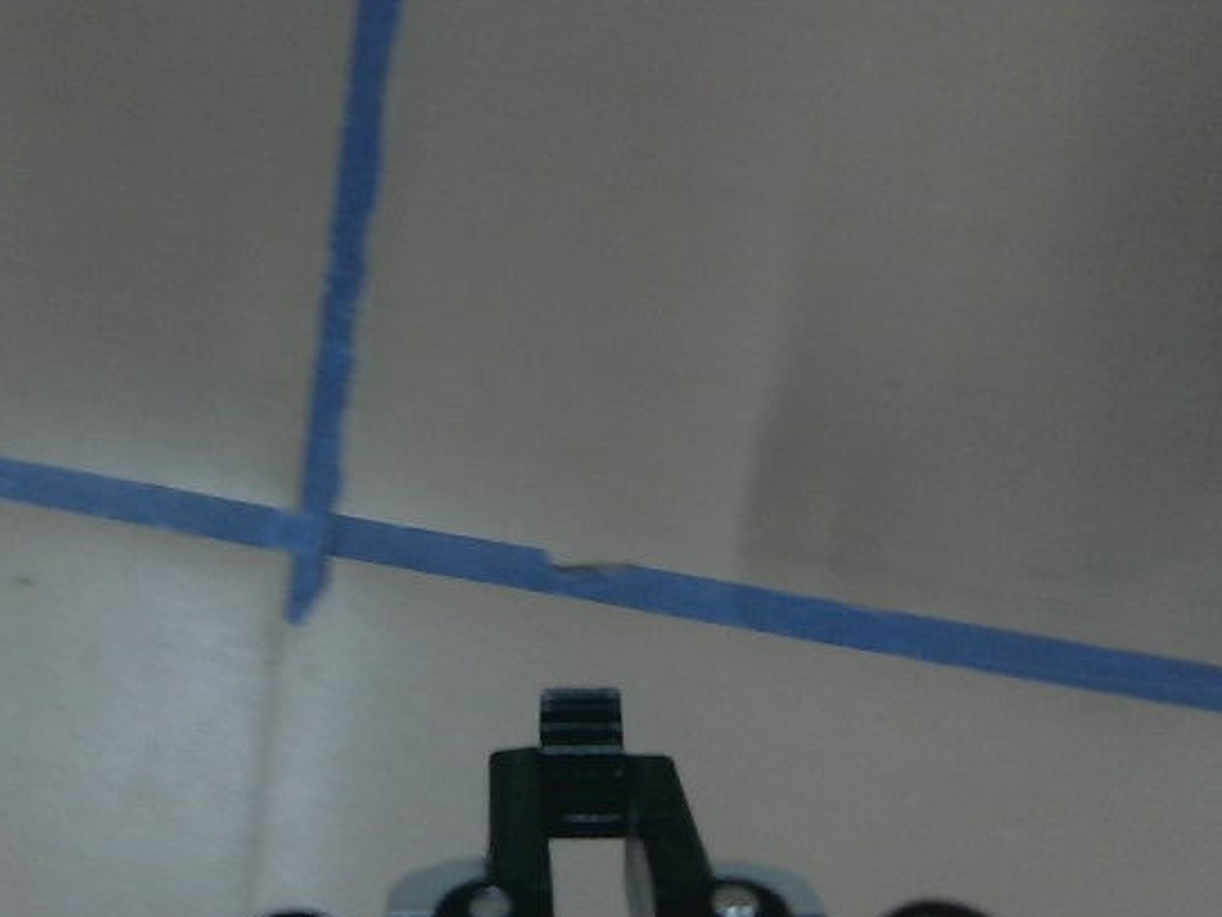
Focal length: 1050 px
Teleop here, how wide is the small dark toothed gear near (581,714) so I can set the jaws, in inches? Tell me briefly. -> The small dark toothed gear near (581,714) has a width of 0.5 inches.
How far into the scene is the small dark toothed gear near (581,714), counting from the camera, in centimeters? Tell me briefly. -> The range from the camera to the small dark toothed gear near (581,714) is 16.0 centimeters.
